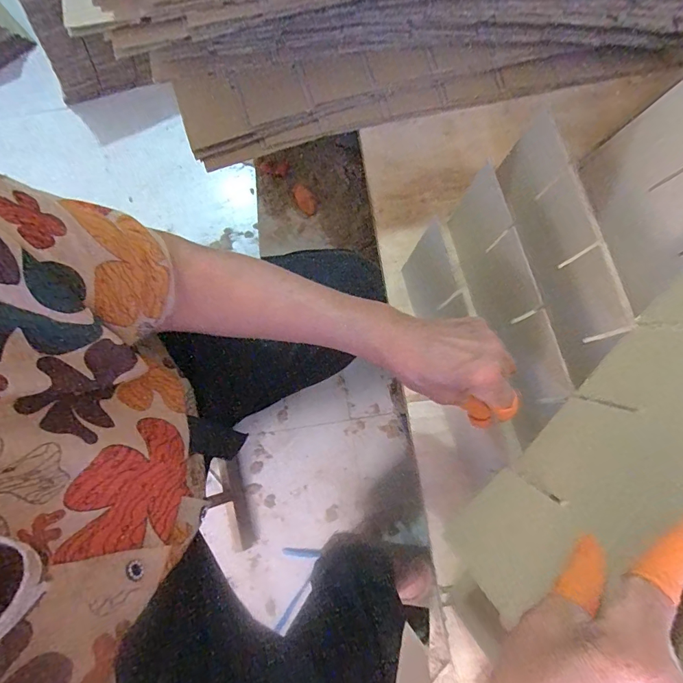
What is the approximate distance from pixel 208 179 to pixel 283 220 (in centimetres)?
35.9

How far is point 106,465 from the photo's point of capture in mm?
241

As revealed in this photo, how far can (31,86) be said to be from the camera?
899mm

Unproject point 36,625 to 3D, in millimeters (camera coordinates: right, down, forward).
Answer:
(-154, 143, 205)

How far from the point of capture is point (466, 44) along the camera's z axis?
19.74 inches

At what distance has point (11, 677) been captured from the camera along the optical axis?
18.4cm

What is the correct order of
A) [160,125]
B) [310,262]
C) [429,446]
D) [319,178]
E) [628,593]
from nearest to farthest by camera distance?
[628,593] < [429,446] < [310,262] < [319,178] < [160,125]

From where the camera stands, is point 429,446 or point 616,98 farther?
point 616,98

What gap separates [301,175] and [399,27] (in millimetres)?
222

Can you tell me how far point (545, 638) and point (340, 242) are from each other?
1.715 ft

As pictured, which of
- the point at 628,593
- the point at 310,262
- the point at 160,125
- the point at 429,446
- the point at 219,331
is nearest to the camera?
the point at 628,593

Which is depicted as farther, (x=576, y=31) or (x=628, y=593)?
(x=576, y=31)

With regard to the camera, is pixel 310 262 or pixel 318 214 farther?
pixel 318 214

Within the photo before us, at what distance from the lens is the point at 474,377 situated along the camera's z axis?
29.1cm

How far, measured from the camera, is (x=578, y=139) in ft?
1.793

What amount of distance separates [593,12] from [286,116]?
1.245ft

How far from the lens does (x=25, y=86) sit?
0.908 m

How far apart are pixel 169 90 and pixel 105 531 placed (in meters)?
0.940

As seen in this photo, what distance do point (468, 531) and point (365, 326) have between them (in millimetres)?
179

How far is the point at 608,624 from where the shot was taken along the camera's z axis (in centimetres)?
18.1

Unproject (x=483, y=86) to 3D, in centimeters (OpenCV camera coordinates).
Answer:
(18.9, -33.9, 54.2)

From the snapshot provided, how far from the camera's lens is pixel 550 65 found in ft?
1.751

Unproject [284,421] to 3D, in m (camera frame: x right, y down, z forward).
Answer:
(-0.112, 0.158, 0.804)
